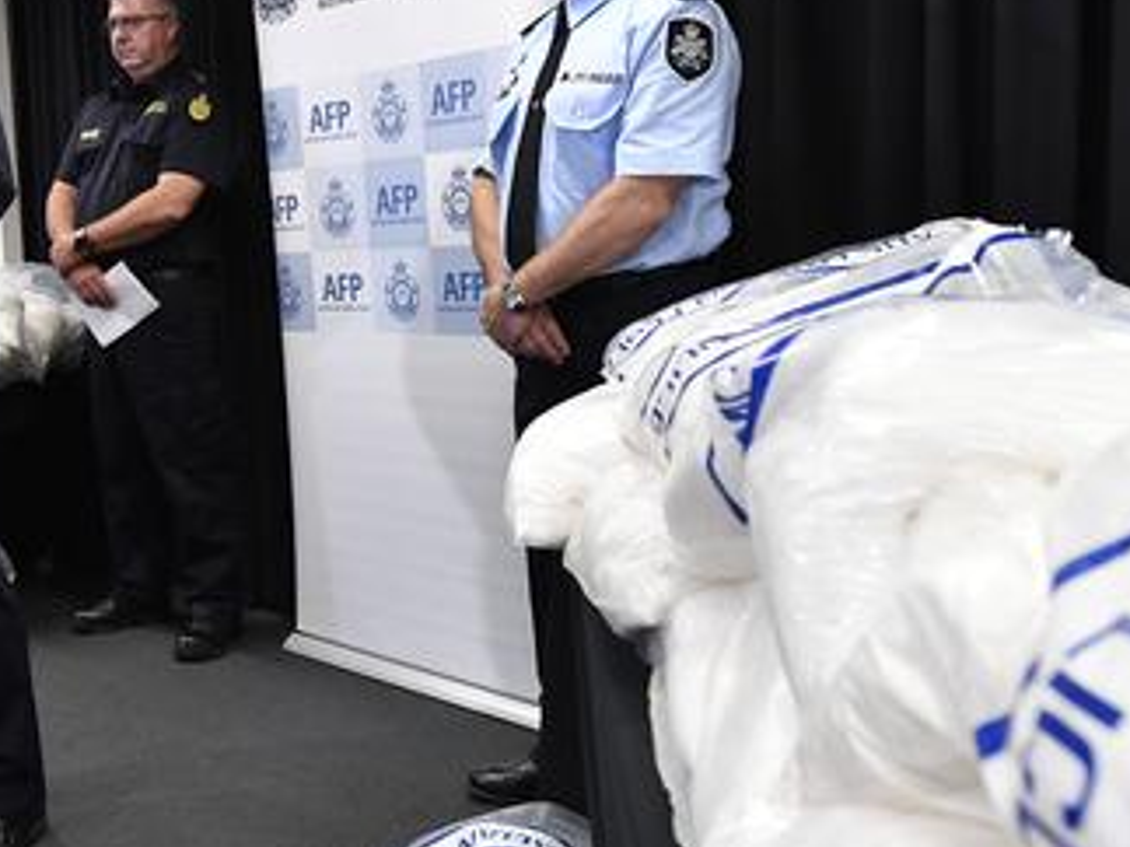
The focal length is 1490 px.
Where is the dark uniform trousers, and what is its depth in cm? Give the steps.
Pixel: (544, 568)
Opposite edges: (544, 792), (606, 274)
Apparent size = √((606 - 544)² + (792 - 274)²) = 522 px
Real size ≈ 94.6 cm
Distance from the camera = focal length · real size / apparent size = 1490 · 94.6 / 522 = 270.0 cm
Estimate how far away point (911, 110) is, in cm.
280.6
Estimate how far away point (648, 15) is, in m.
2.662
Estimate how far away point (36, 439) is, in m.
4.757
